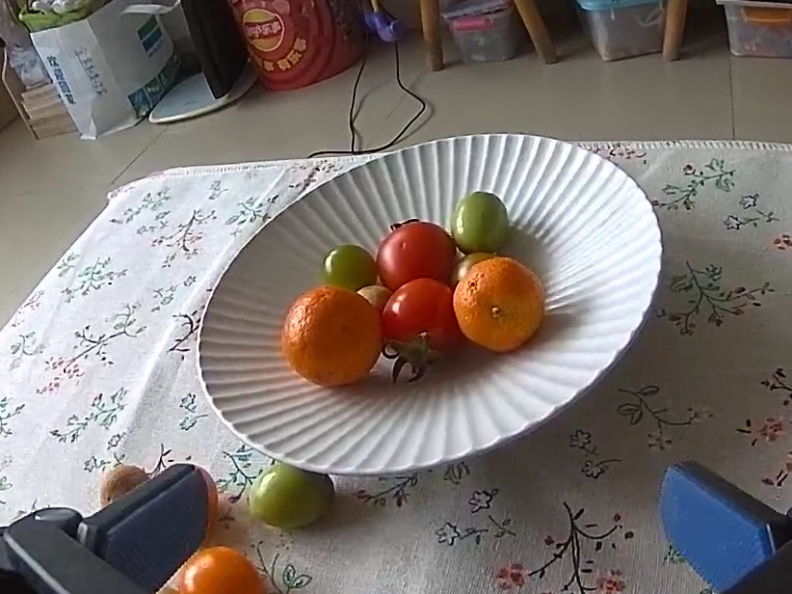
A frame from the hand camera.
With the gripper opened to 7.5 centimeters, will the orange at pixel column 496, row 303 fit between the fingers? Yes.
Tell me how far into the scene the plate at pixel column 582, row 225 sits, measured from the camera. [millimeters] 317 millimeters or so.
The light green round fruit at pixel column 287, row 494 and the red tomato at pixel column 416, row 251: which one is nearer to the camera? The nearer one is the light green round fruit.
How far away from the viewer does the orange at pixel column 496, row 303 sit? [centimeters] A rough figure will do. I'd say 28 centimeters.
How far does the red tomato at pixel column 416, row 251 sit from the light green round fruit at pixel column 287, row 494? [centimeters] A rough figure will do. 12 centimeters or so.
